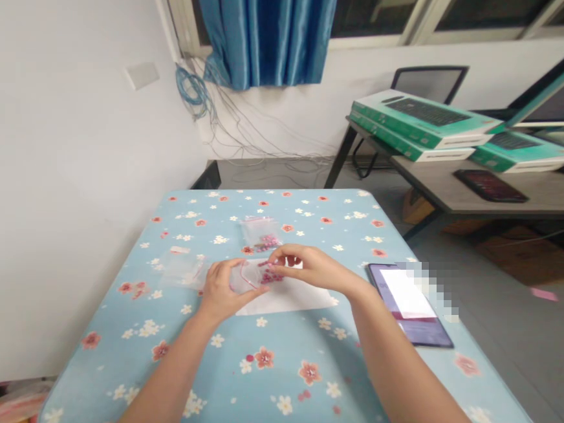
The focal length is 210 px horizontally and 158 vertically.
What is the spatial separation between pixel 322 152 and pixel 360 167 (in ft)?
1.332

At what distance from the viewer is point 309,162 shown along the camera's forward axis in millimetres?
2093

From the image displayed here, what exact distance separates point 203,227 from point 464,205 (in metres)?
0.578

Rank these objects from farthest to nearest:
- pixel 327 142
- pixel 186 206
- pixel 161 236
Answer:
pixel 327 142
pixel 186 206
pixel 161 236

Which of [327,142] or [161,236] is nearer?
[161,236]

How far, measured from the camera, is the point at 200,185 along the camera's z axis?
3.984ft

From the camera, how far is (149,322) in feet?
1.007

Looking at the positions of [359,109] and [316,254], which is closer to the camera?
[316,254]

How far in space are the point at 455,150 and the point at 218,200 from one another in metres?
0.685

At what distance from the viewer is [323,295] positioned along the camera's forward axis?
381 millimetres

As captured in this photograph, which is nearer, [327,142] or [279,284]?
[279,284]

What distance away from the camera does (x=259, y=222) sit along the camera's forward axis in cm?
47.8

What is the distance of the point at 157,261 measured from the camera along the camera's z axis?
39.7cm

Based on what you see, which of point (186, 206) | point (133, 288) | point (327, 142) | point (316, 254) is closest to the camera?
point (316, 254)

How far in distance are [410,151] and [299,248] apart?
1.986 ft

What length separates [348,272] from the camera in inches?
11.35

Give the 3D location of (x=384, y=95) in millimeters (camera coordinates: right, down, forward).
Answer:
(392, -605, 905)

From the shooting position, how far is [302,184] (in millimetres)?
1726

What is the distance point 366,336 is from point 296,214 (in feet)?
1.119

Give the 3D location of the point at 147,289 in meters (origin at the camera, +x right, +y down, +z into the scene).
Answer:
(-0.253, 0.197, 0.348)

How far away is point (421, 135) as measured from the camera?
27.06 inches

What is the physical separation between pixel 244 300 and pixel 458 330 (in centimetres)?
32.3

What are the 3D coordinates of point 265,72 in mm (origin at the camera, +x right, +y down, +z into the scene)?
(-113, -1209, 1368)
